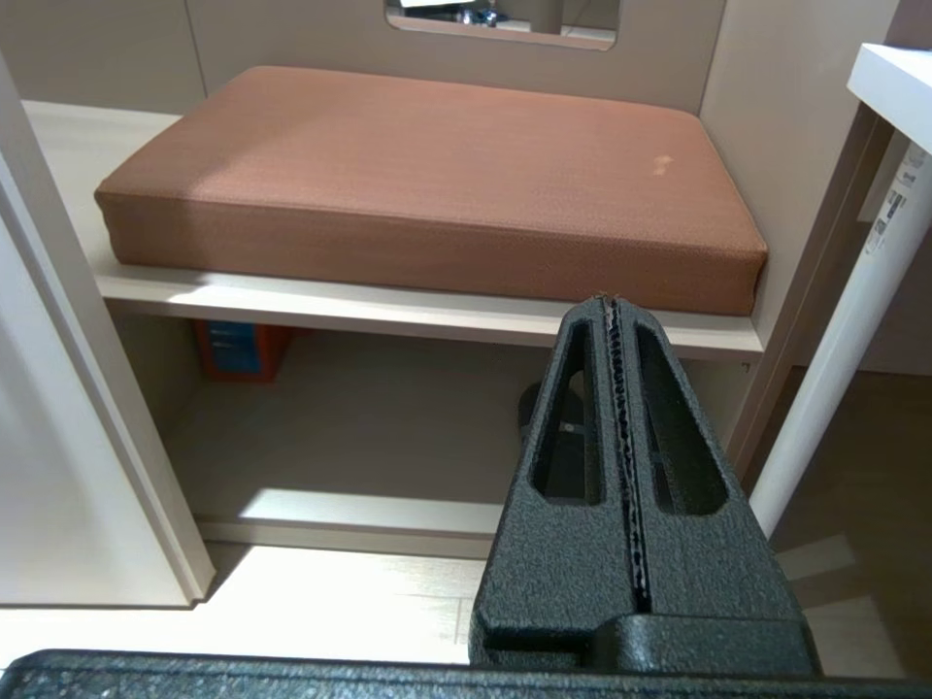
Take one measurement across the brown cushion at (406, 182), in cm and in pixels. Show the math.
Physical size: about 65.1 cm
Edges: (128, 159), (748, 212)
Size in pixels = sqrt((748 - 128)^2 + (212 - 159)^2) = 622 px
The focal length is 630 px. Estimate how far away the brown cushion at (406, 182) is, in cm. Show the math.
Distance from the camera = focal length * physical size / size in pixels = 630 * 65.1 / 622 = 65.9 cm
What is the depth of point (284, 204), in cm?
60.2
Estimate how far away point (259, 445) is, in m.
0.912
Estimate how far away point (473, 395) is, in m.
1.021
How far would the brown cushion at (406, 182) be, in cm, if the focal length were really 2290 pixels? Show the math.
Distance from the camera = focal length * physical size / size in pixels = 2290 * 65.1 / 622 = 239.7 cm
